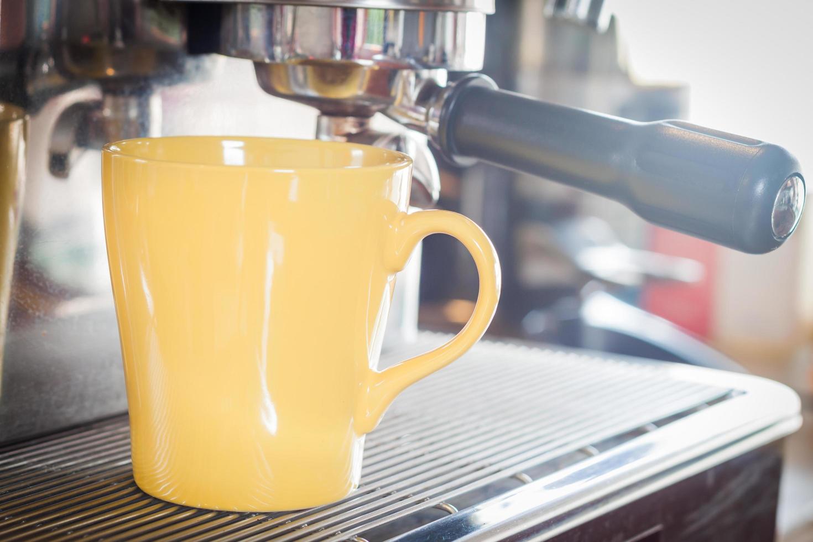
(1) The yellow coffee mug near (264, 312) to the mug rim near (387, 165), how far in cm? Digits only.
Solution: 5.5
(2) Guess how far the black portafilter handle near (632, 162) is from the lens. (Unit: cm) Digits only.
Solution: 40.8
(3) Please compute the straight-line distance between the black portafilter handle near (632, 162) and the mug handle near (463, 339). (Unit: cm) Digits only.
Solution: 7.0
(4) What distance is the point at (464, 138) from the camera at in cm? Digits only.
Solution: 45.1
